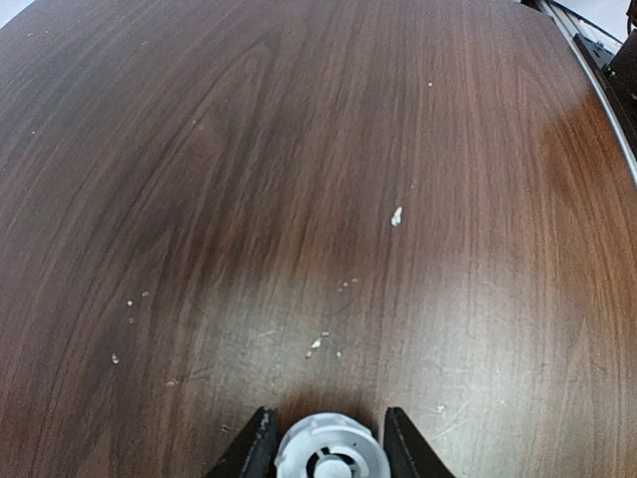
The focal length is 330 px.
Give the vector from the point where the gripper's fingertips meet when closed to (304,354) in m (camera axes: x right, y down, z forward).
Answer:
(-0.009, -0.017, 0.018)

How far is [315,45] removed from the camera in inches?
7.46

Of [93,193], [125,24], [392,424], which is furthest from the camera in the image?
[125,24]

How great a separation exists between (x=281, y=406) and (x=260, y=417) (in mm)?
20

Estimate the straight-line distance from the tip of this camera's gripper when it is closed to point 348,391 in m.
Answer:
0.015

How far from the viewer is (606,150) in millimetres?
179

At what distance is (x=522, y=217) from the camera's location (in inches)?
5.64

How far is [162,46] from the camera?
18.5 cm

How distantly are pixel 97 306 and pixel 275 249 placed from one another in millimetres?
76

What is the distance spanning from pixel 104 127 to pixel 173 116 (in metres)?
0.043

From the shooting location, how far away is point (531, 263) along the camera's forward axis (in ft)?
0.436

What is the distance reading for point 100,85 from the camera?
16.6 centimetres

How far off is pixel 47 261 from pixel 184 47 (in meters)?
0.160

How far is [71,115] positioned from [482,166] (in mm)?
240

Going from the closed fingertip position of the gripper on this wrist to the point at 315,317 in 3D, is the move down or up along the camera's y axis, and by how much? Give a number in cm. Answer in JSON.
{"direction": "up", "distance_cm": 2.9}

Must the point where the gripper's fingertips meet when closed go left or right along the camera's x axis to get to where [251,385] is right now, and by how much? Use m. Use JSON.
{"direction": "left", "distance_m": 0.027}

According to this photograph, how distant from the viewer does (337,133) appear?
6.10 inches

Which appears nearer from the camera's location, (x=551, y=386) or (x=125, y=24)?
(x=551, y=386)

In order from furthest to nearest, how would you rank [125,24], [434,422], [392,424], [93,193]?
[125,24]
[93,193]
[434,422]
[392,424]

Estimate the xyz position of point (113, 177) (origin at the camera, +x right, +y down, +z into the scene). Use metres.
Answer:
(-0.102, -0.034, 0.136)

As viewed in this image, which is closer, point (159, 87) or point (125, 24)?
point (159, 87)

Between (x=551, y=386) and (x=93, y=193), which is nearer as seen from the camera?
(x=551, y=386)

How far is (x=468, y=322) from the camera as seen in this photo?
120 millimetres

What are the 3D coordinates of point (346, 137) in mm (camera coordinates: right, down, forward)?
(9, -53, 154)

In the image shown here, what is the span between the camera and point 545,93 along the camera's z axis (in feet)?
0.646

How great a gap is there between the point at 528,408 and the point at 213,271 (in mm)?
134

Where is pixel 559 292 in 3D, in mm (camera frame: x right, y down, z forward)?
(107, 20, 128)
